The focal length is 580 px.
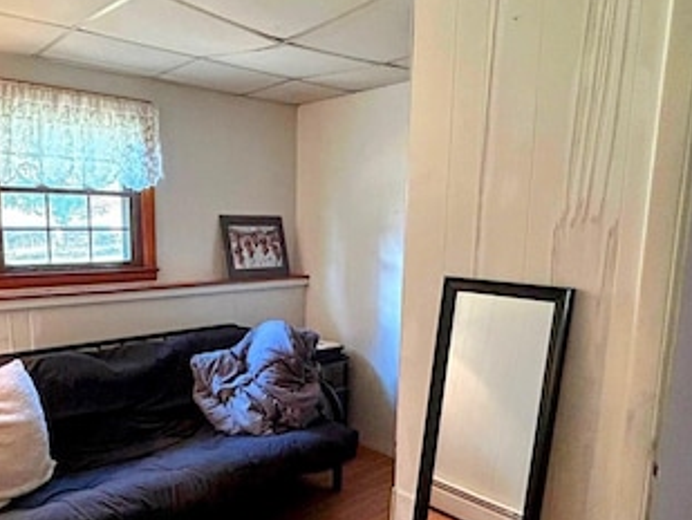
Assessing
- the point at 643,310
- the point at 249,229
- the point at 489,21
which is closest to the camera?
the point at 643,310

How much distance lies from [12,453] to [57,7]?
1.64 meters

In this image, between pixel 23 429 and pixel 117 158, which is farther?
pixel 117 158

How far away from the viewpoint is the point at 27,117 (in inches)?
106

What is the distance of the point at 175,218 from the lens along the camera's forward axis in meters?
3.34

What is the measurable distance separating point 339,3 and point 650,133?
1.22 metres

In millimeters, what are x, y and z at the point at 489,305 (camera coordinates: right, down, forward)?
(396, 144, 1721)

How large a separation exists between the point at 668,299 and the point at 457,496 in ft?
2.62

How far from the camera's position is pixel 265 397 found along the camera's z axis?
2760 millimetres

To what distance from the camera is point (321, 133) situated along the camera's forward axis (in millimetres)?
3846

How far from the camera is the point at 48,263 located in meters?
2.86

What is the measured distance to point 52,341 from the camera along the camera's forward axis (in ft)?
9.05

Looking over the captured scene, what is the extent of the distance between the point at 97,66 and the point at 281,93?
1.07m

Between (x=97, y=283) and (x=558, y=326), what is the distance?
2.33 m

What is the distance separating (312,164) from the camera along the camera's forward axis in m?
3.91

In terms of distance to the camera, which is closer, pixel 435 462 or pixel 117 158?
pixel 435 462

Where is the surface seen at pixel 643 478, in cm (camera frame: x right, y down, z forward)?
(72, 55, 147)

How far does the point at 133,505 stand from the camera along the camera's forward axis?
200cm

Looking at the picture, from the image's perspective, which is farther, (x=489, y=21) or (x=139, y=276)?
(x=139, y=276)

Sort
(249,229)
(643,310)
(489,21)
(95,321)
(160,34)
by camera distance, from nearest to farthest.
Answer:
(643,310) → (489,21) → (160,34) → (95,321) → (249,229)

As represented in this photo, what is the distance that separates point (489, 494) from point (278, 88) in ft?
8.46

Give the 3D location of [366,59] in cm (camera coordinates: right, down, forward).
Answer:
(7, -93, 293)

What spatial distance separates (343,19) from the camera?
2372 millimetres
